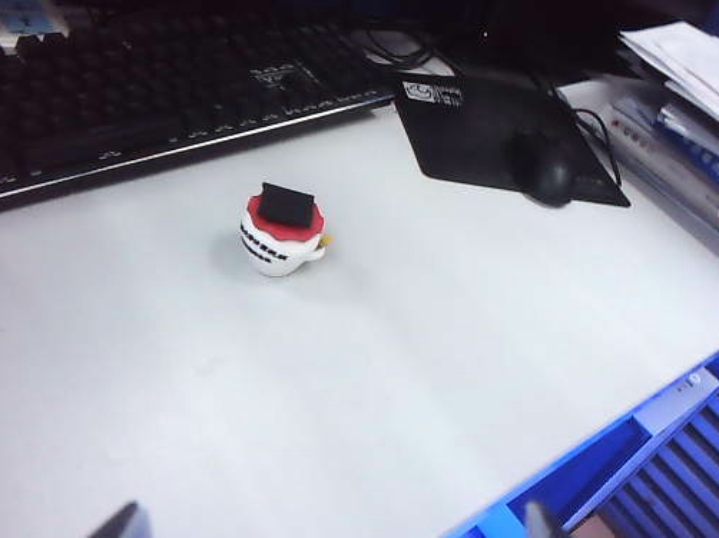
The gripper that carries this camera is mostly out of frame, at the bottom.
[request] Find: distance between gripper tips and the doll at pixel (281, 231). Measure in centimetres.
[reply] 32.9
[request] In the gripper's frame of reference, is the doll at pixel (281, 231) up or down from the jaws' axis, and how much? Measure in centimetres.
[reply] down 10.8
